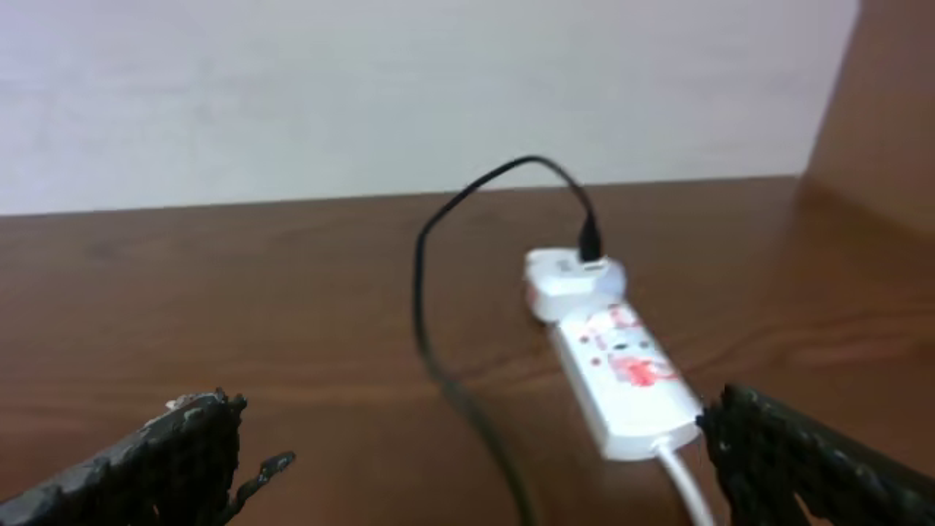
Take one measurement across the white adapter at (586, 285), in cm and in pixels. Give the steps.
True span ≈ 7.1 cm
Edges: (526, 285), (624, 285)
Span in the image = 624 - 526 = 98 px
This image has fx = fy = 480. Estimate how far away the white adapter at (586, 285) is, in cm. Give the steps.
Depth = focal length * true span / span in the image = 480 * 7.1 / 98 = 34.8 cm
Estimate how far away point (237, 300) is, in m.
0.424
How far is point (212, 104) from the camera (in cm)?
53.8
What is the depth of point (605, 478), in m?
0.271
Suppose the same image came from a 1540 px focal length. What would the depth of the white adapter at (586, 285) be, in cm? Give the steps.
Depth = focal length * true span / span in the image = 1540 * 7.1 / 98 = 111.6 cm
